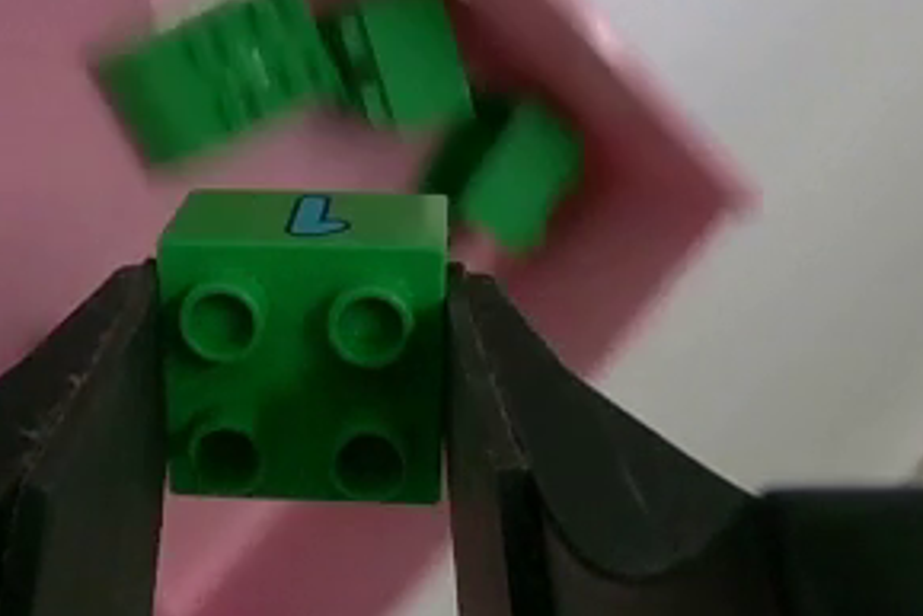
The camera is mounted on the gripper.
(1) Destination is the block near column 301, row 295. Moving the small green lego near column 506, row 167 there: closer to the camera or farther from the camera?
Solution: Closer
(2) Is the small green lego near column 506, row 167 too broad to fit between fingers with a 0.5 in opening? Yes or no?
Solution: Yes
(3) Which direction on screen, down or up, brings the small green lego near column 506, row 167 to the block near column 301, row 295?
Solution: Down
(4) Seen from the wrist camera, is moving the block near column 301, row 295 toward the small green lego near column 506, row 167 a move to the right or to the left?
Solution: Right
